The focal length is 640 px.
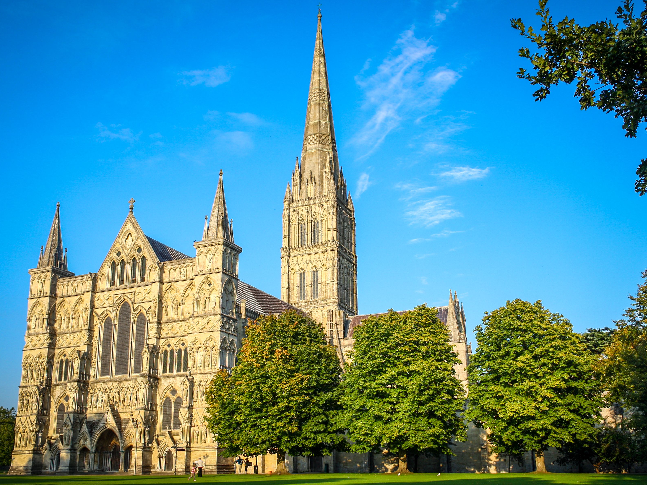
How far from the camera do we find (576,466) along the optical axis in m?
50.9

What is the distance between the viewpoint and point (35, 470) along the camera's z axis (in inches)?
2162

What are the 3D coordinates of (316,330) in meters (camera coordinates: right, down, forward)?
(-0.51, 6.88, 50.17)

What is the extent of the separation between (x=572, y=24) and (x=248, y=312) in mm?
45407

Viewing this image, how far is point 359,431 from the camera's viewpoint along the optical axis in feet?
139

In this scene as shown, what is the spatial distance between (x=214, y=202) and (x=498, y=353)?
27.9 metres

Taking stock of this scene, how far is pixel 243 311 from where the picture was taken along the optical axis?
57478 mm

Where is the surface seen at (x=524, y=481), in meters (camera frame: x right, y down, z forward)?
(9.67, 11.53, 30.82)

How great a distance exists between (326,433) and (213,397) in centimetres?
906

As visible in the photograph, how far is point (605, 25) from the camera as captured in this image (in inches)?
711

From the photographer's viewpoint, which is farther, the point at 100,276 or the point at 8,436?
the point at 8,436

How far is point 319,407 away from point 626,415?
24822 mm

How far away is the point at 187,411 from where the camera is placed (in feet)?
171

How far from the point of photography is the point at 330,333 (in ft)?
262

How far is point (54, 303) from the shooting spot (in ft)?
204

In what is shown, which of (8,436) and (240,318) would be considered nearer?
(240,318)

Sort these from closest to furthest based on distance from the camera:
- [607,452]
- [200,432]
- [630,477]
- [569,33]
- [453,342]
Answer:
[569,33]
[630,477]
[607,452]
[200,432]
[453,342]

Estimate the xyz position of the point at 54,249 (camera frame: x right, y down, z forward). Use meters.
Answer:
(-26.53, 0.72, 63.84)

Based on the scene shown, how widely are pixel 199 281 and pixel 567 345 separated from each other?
30135 mm

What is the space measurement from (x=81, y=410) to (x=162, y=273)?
13.6 metres

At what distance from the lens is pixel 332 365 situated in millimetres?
48589

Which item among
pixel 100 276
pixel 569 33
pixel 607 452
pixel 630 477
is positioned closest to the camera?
pixel 569 33
